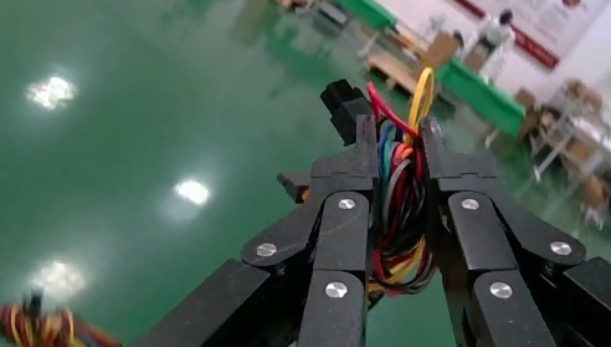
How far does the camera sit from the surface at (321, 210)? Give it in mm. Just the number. 116
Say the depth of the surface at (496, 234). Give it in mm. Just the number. 102
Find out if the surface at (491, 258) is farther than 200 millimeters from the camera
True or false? false
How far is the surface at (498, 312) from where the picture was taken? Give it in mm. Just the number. 83
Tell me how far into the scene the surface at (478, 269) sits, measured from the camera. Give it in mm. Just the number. 93
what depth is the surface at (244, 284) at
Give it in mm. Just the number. 95
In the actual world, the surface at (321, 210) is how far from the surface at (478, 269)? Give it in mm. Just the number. 37
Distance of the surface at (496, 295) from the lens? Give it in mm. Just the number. 86
